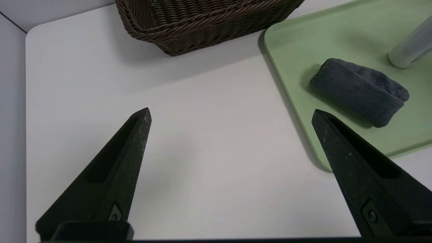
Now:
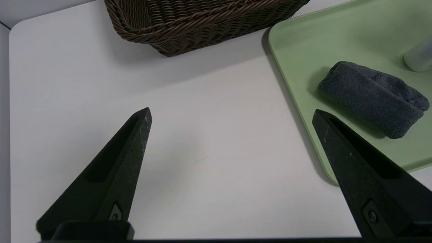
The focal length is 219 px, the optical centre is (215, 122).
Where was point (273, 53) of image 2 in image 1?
[268, 52]
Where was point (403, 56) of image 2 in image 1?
[387, 53]
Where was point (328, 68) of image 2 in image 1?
[319, 65]
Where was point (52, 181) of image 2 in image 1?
[65, 170]
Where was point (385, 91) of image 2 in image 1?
[369, 83]
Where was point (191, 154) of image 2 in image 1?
[193, 144]
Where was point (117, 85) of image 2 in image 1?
[124, 83]
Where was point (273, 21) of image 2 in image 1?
[268, 23]
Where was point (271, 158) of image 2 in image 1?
[267, 147]
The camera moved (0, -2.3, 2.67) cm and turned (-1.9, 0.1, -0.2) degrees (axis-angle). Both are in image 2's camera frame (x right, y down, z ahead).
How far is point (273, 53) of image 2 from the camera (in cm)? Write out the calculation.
Same point in image 1: (268, 52)
Lens distortion: small
Without the rotation = (268, 52) rotated by (1.9, -0.1, 0.2) degrees = (268, 44)
Shift in y = 44 − 53 = -9 px, too small to triangulate
Depth by eye ≈ 34.1 cm
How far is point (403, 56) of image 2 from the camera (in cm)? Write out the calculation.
Same point in image 1: (387, 53)
Lens distortion: small
Without the rotation = (387, 53) rotated by (1.9, -0.1, 0.2) degrees = (389, 46)
Shift in x = 389 − 403 = -14 px
Pixels from centre = 389 − 215 = 174 px
Depth = (focal length × move right − pixels from centre × move ahead) / shift = (219 × 0 − 174 × 2.67) / (-14) = (0 − 464.58) / (-14) = -464.58 / (-14) = 33.2 cm
